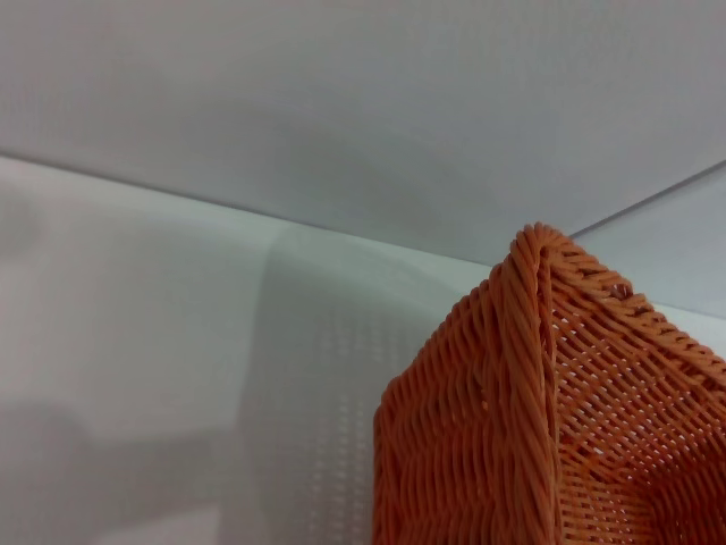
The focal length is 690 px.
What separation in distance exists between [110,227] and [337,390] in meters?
0.13

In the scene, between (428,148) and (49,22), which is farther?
(428,148)

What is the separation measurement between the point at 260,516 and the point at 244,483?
0.049 feet

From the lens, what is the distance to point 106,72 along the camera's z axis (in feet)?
0.83

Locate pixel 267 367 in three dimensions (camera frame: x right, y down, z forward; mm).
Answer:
(-41, 42, 320)

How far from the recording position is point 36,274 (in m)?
0.27

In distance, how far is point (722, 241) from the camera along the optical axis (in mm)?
456

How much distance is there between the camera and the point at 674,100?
0.31 meters

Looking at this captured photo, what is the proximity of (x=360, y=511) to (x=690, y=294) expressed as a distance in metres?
0.35

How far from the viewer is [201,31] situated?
0.790 feet

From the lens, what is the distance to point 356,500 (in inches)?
12.59

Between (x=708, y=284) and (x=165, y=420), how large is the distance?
0.42m

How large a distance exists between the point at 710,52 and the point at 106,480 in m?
0.29

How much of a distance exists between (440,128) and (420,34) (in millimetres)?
60

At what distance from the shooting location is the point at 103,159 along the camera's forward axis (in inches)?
11.81

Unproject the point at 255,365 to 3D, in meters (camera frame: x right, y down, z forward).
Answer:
(-0.046, 0.041, 0.316)

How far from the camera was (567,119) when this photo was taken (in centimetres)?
31.1

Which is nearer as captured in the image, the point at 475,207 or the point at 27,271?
the point at 27,271

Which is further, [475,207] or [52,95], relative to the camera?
[475,207]

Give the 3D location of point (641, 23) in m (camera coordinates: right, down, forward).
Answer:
(0.106, -0.094, 0.259)

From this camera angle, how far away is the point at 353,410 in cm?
34.0
